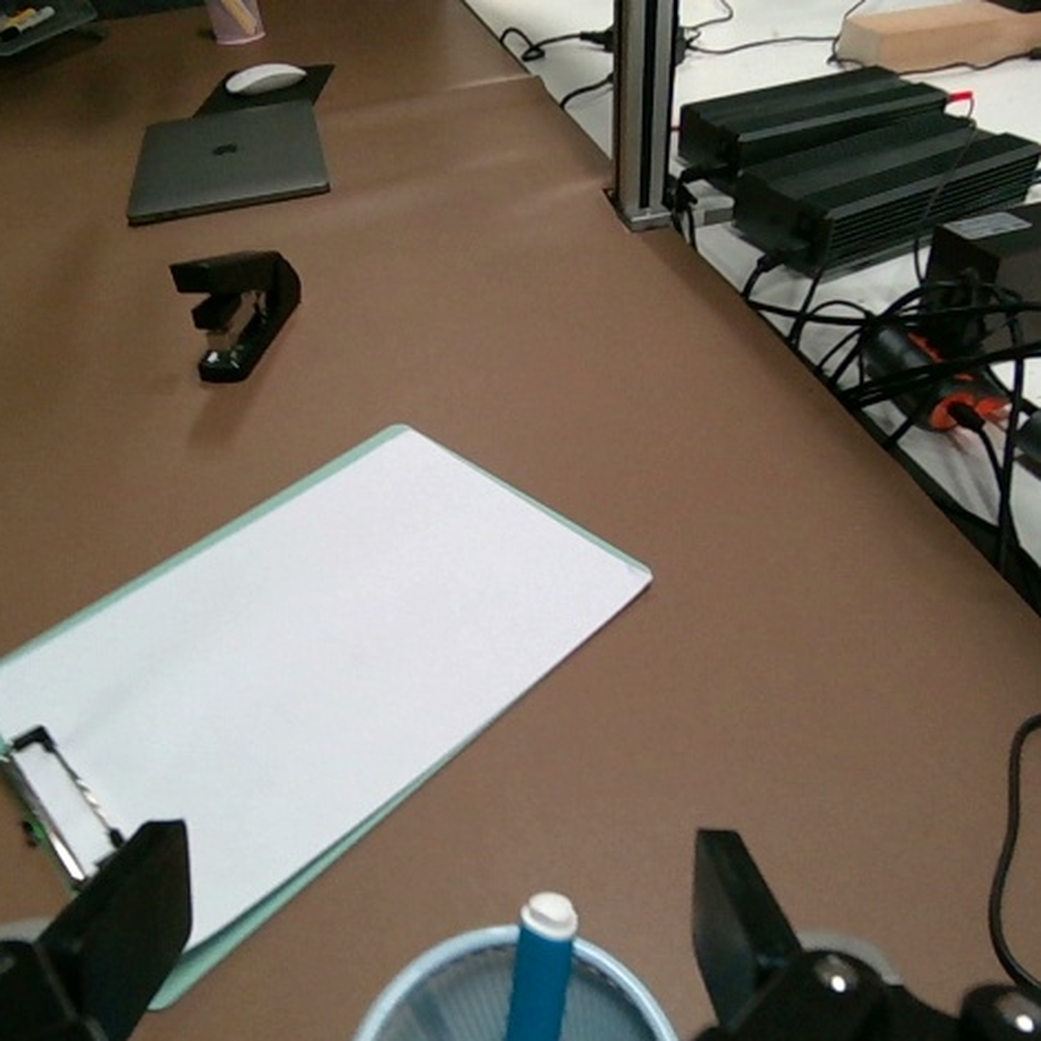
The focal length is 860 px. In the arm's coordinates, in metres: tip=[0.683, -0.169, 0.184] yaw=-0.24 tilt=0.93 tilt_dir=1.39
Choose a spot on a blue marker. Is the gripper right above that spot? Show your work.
Blue marker: pixel (539, 975)
Where the gripper would land: (493, 1012)
Gap right in the image ~ 0.014 m
Gap up in the image ~ 0.003 m
Image right, in the arm's axes = (cos(yaw), sin(yaw)) = (cos(-0.24), sin(-0.24)) = (0.971, -0.238)
Image up, in the arm's axes = (-sin(yaw), cos(yaw)) = (0.238, 0.971)
Move = gap right * image right + gap up * image up = 0.014 * (0.971, -0.238) + 0.003 * (0.238, 0.971) = (0.014, 0.000) m
New position = tip + move = (0.683, -0.169) + (0.014, 0.000) = (0.697, -0.169) m
Length of the move = sqrt(0.014**2 + 0.000**2) = 0.014 m
Lined up (within 0.02 m)? 0.014 < 0.02, so yes
